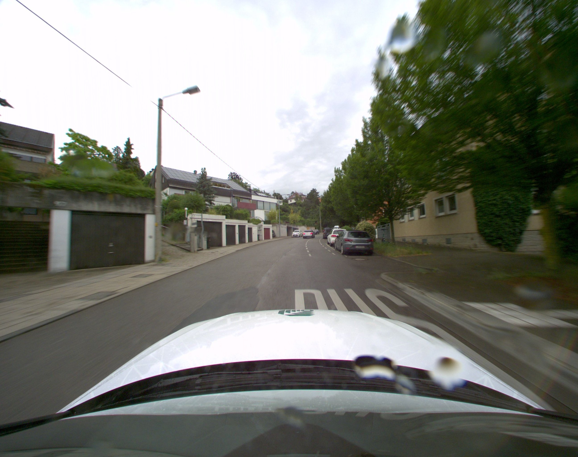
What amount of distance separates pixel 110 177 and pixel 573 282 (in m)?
19.6

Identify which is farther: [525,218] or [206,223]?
[206,223]

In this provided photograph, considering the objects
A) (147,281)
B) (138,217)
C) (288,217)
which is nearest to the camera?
(147,281)

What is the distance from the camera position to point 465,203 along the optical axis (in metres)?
11.8

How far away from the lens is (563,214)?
24.0 ft

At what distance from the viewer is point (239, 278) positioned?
22.3 feet

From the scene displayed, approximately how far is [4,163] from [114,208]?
244 inches

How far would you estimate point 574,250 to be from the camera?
7.30m

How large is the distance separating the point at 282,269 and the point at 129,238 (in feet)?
24.1

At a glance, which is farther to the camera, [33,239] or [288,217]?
[288,217]

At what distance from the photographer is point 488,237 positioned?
1089cm

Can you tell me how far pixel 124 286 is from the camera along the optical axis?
18.8ft

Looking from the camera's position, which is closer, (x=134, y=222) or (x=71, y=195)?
(x=71, y=195)

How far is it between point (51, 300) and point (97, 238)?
541 cm

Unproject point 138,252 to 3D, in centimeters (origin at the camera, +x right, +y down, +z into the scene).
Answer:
(-717, 114, 1002)

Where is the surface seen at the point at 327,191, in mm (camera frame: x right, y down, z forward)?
(5730, -5768, 35796)

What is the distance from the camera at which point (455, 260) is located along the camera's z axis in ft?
28.9

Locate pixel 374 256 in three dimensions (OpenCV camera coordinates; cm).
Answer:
(434, 154, 1148)

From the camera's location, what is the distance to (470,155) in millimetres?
5549

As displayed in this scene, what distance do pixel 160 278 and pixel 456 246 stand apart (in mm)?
14885

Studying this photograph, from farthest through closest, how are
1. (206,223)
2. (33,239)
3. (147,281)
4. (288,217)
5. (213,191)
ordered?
(288,217) > (213,191) > (206,223) > (33,239) > (147,281)

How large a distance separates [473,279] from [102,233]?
44.3ft

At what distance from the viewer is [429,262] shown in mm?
8952
